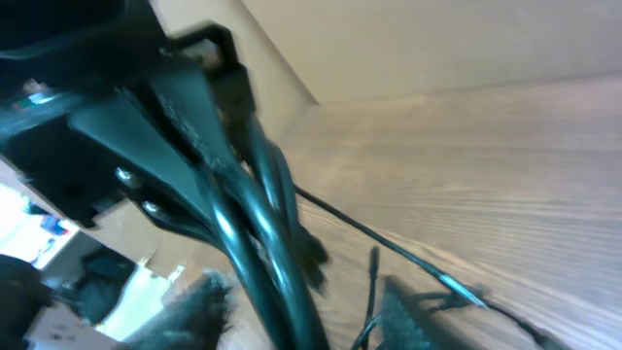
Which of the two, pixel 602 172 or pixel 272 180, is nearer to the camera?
pixel 272 180

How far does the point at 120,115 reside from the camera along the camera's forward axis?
0.107 m

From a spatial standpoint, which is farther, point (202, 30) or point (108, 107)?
point (202, 30)

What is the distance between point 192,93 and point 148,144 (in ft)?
0.083

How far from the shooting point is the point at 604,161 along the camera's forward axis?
1.405ft

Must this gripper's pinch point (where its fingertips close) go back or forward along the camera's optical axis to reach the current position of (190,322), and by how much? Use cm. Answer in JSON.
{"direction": "back", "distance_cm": 3.0}

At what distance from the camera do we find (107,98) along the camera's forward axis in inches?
4.33

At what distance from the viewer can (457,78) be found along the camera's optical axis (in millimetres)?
691

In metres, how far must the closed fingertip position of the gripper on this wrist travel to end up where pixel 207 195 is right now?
0.042

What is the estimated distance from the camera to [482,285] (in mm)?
420

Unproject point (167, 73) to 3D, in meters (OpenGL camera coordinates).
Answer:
(-0.054, 0.038, -0.120)

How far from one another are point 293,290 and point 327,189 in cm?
70.8

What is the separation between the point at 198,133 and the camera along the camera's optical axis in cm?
10.7

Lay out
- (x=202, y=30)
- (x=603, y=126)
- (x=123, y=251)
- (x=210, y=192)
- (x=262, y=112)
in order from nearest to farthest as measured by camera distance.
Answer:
(x=210, y=192)
(x=202, y=30)
(x=603, y=126)
(x=123, y=251)
(x=262, y=112)

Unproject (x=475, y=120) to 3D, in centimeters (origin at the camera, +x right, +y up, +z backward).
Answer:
(33.3, 10.6, -62.4)

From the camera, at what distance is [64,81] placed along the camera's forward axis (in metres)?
0.118

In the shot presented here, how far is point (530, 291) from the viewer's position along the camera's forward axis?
0.383 metres

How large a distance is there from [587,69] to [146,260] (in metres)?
1.120

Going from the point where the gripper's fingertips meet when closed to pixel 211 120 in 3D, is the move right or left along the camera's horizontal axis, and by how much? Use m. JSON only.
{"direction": "left", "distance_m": 0.034}

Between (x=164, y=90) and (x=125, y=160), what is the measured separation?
3.0 cm

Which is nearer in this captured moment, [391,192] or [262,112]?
[391,192]

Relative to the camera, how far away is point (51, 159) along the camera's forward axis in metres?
0.111

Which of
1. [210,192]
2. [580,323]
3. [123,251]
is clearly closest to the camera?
[210,192]

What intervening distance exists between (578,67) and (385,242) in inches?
17.35

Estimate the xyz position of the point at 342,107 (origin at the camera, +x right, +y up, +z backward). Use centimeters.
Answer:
(11.0, 21.3, -101.7)

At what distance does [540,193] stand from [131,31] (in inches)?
20.85

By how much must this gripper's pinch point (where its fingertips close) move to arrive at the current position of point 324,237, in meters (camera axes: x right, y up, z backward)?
(0.034, -0.102, -0.576)
